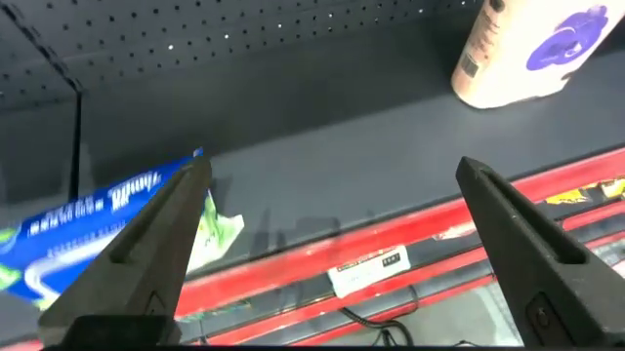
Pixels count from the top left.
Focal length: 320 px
> I'm trying to tell which is farther from the camera, the blue wipes @ (67,219) or the spot at (28,199).
The spot at (28,199), I'd say.
> I'm trying to tell which is farther from the camera, the spot at (43,263) or the spot at (158,265).
The spot at (43,263), I'd say.
> I'm trying to tell which is farther from the camera, the spot at (427,73) or the spot at (97,267).
The spot at (427,73), I'd say.
> I'm trying to tell which is farther from the camera, the spot at (78,93) or the spot at (250,162).
The spot at (78,93), I'd say.
> Give an estimate of the distance between the spot at (28,199) and the blue wipes @ (67,219). In millimeters, please.
208 millimetres
> How far apart are the spot at (250,162) and the spot at (158,265) in real space, point to point? In millimeters, please.
314 millimetres
> Quick check: how far is the spot at (97,267) from the spot at (43,263)? In millimeters, please.
Around 241 millimetres, point to point.
